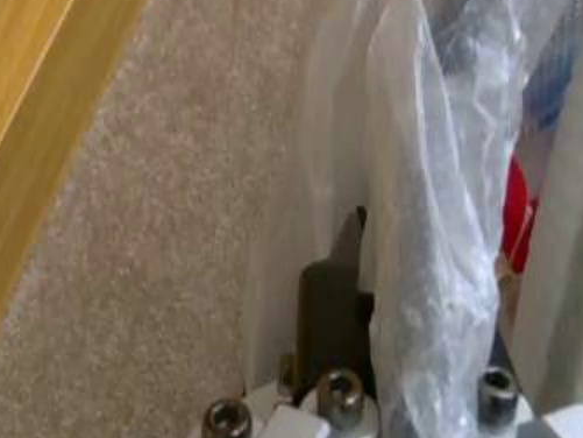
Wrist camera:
The spot at (34, 407) is at a depth of 33.0 cm.
The spot at (154, 33) is at a depth of 40.5 cm.
The spot at (58, 290) is at a depth of 34.5 cm.
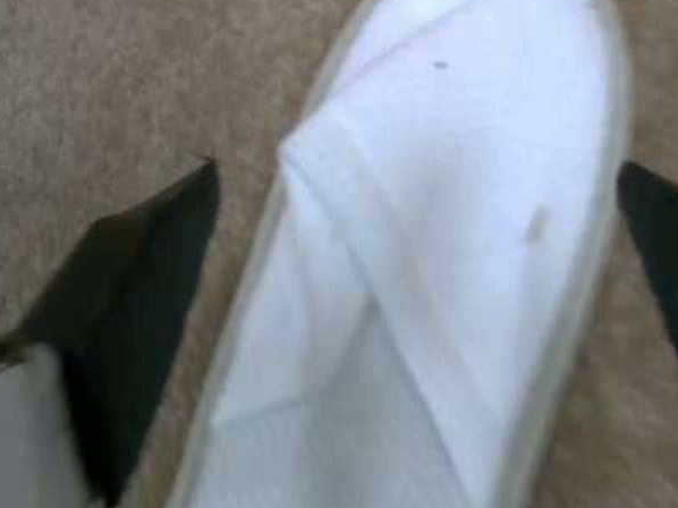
The spot at (383, 363) is at a depth of 14.8 cm.
The spot at (312, 365) is at a depth of 15.2 cm.
The spot at (307, 7) is at a depth of 22.9 cm.
